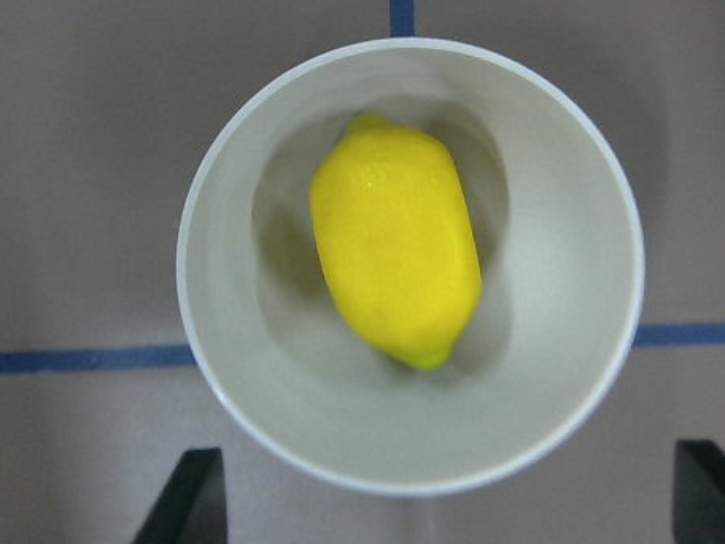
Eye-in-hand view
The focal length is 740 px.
[request] I need to line up with the yellow lemon at [391, 225]. How far sideways, in cm? Tell me briefly.
[reply] Best guess: 1.1 cm to the left.
[request] If I'm looking through this camera, how far away is the yellow lemon at [391, 225], in cm? Answer in a sentence.
[reply] It's 27.2 cm away.
[request] How far above or below the gripper's pointing line is the yellow lemon at [391, 225] in the wrist camera image, in cm? Tell me briefly.
[reply] Roughly 3.4 cm up.
